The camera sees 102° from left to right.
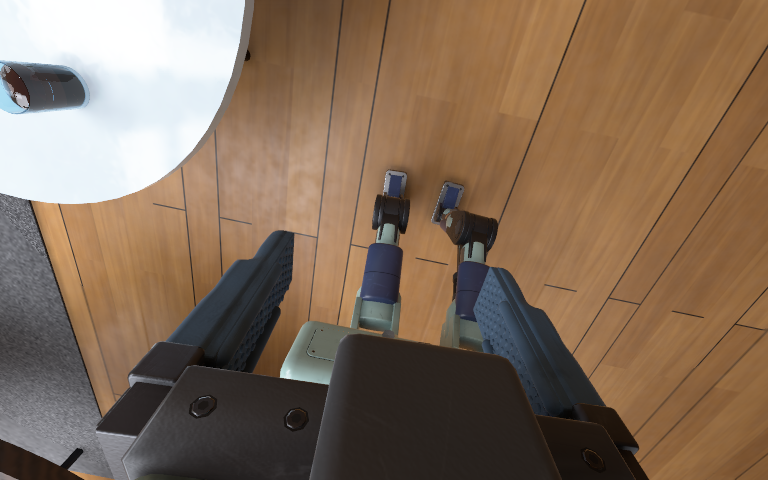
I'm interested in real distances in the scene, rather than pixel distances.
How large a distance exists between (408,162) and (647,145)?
0.752 metres

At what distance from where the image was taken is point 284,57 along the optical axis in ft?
3.158

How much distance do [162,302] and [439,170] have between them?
1.357 metres

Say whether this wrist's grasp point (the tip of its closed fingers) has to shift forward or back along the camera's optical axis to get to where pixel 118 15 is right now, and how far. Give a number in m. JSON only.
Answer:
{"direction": "forward", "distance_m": 0.336}

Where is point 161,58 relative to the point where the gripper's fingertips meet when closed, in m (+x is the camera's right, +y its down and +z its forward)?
(-0.367, -0.314, 0.358)

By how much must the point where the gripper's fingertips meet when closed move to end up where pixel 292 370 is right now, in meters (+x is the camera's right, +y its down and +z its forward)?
(-0.100, 0.122, 0.177)

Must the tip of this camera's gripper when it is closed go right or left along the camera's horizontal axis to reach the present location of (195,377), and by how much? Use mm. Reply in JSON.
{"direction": "left", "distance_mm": 41}

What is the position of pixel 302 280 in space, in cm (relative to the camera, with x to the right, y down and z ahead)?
(-34.2, 17.0, 132.0)

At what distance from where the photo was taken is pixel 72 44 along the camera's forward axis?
516 mm

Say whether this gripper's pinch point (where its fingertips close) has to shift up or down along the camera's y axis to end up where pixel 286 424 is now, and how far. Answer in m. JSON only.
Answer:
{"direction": "down", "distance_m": 0.019}

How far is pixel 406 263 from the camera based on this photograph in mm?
1246

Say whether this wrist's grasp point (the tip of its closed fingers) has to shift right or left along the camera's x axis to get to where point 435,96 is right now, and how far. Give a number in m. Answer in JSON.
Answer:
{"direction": "right", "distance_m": 0.158}

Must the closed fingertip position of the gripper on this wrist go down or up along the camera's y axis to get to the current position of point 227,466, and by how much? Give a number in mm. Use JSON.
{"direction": "down", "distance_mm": 21}

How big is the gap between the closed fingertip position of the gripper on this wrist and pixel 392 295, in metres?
0.425

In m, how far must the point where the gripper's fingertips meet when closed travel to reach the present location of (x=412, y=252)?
1.071

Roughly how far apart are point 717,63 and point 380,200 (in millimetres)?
1050

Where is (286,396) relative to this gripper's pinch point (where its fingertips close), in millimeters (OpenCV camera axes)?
(-23, 16, -93)

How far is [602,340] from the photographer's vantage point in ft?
4.381

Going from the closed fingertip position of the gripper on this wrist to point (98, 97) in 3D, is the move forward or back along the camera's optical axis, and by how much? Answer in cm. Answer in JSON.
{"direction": "forward", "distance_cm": 39.3}

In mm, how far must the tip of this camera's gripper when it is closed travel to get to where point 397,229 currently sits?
512
